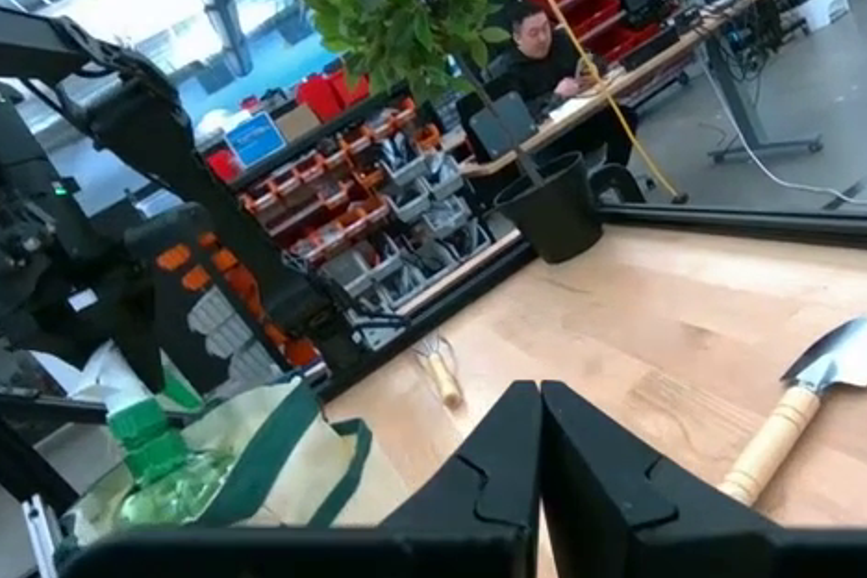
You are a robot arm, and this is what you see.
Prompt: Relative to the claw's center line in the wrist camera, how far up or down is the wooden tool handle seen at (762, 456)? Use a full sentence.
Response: The gripper's vertical error to the wooden tool handle seen at (762, 456), expressed in its own frame, is 11.7 cm down.

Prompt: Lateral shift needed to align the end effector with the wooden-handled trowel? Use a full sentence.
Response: Taken left-right from the claw, the wooden-handled trowel is located 19.0 cm to the right.

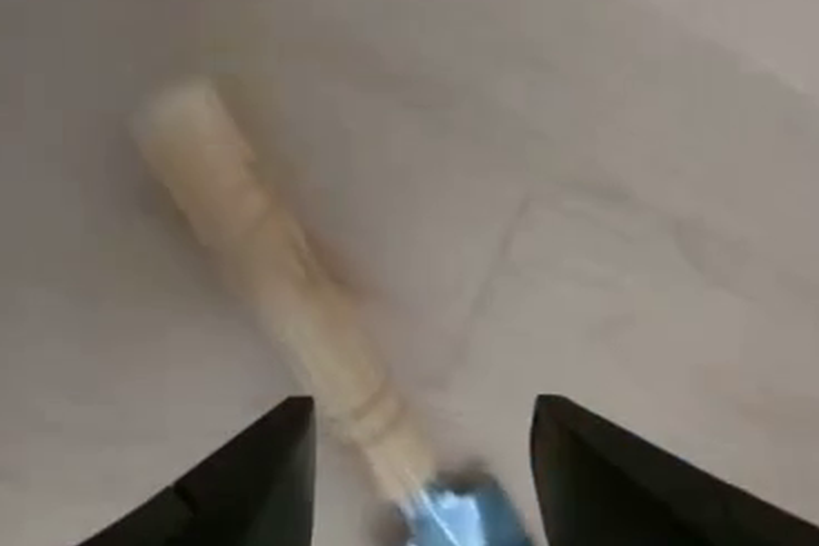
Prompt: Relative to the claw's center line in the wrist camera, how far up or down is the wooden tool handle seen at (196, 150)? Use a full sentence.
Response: The gripper's vertical error to the wooden tool handle, expressed in its own frame, is 3.5 cm up.

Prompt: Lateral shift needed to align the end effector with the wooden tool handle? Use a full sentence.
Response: Taken left-right from the claw, the wooden tool handle is located 4.0 cm to the left.

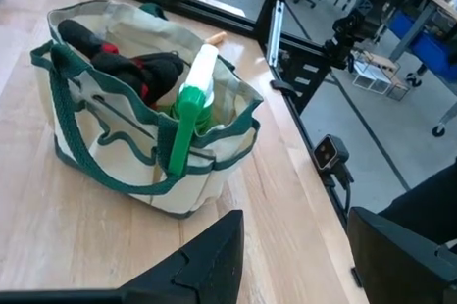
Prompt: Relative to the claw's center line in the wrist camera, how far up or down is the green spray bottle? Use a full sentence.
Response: The gripper's vertical error to the green spray bottle, expressed in its own frame, is 1.9 cm up.

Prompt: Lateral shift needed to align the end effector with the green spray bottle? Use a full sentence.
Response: Taken left-right from the claw, the green spray bottle is located 5.6 cm to the left.

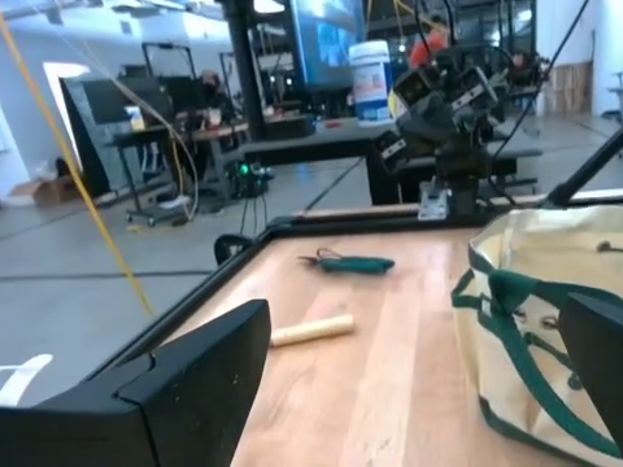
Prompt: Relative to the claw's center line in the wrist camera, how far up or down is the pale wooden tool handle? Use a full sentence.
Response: The gripper's vertical error to the pale wooden tool handle, expressed in its own frame, is 19.7 cm down.

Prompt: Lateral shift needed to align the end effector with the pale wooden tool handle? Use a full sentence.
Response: Taken left-right from the claw, the pale wooden tool handle is located 5.5 cm to the left.

